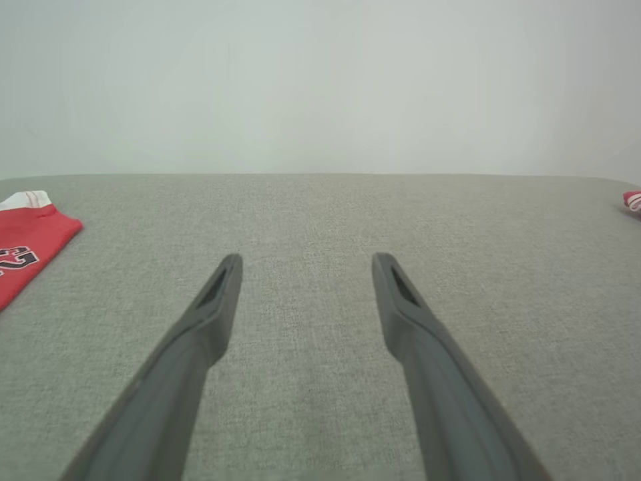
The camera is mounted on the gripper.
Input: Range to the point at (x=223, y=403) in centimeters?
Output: Roughly 15.6cm
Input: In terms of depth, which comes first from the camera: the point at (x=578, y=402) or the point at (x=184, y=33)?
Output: The point at (x=578, y=402)
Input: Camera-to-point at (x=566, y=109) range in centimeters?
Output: Roughly 61.9cm
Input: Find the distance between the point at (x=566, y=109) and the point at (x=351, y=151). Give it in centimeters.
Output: Roughly 42.4cm
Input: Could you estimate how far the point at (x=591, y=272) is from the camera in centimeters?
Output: Roughly 25.7cm
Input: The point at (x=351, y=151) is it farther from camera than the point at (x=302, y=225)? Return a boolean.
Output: True
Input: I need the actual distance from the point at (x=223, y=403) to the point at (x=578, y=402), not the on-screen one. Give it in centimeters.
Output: Roughly 18.2cm
